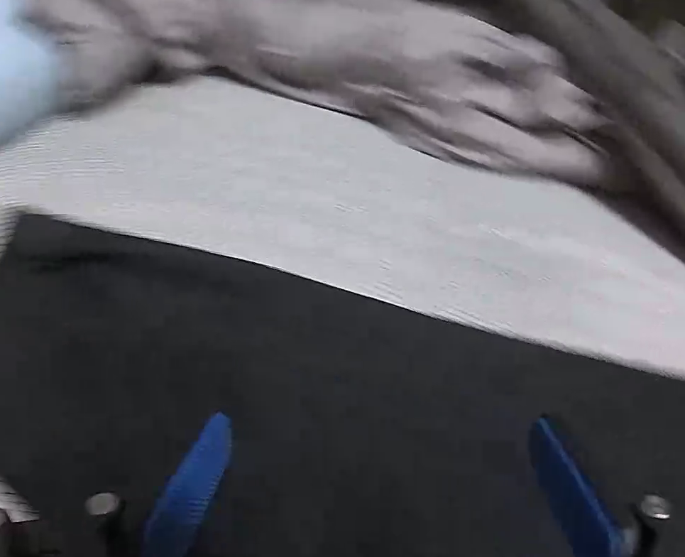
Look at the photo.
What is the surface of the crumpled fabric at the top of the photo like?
Wrinkled and folded
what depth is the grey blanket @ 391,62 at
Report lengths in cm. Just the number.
62.3
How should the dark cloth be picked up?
Pinch it gently near an edge or corner and lift slowly so it doesn't bunch up.
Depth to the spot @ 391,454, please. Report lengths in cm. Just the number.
26.4
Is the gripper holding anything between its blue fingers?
No, the blue fingers are apart with nothing gripped between them.
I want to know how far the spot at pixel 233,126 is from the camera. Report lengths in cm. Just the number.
60.5
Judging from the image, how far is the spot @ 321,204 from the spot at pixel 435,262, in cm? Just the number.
14.4
